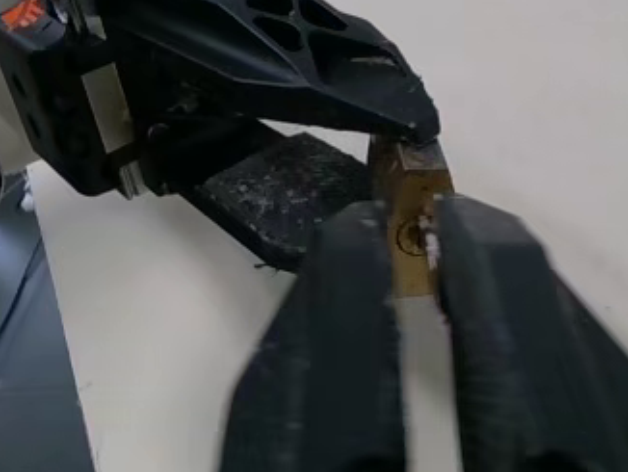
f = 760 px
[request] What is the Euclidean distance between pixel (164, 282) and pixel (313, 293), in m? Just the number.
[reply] 0.218
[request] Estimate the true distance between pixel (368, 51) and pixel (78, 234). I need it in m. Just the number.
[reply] 0.236
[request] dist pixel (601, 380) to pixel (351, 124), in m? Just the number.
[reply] 0.062
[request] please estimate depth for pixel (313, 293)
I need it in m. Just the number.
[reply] 0.076
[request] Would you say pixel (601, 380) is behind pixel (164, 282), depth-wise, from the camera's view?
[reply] No
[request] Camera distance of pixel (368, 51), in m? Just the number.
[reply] 0.124
